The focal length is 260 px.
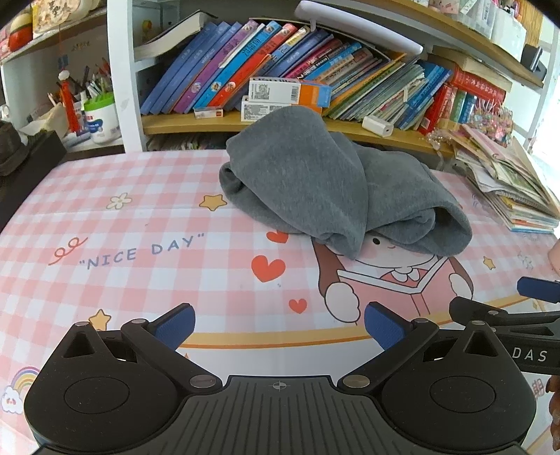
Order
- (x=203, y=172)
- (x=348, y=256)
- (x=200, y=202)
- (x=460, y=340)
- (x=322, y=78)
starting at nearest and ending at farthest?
(x=460, y=340) → (x=348, y=256) → (x=200, y=202) → (x=203, y=172) → (x=322, y=78)

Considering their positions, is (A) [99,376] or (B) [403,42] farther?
(B) [403,42]

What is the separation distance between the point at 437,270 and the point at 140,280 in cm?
33.3

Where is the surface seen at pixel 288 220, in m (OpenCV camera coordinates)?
(0.008, -0.021, 0.263)

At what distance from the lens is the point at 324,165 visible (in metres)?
0.26

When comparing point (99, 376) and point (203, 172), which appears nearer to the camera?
point (99, 376)

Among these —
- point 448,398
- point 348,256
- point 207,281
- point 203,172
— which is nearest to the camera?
point 448,398

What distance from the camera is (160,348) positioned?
0.07 metres

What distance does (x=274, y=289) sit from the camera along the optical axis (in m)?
0.24

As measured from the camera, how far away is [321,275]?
25.9 cm

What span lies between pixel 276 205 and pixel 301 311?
0.357ft

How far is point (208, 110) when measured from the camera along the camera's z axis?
0.43 meters

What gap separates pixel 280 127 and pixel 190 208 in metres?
0.15

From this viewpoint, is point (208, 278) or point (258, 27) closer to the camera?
point (208, 278)

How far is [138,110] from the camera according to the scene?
1.216 ft

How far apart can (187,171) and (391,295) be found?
33.0 centimetres

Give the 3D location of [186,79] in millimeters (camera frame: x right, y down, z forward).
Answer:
(-181, -311, 408)

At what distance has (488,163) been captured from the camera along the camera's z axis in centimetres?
37.3

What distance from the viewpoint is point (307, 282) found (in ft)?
0.82

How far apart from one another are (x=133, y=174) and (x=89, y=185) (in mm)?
83

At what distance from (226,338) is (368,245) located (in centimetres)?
19.0

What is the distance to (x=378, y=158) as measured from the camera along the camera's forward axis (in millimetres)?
339

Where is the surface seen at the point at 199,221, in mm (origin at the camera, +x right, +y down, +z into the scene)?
(-96, -24, 298)
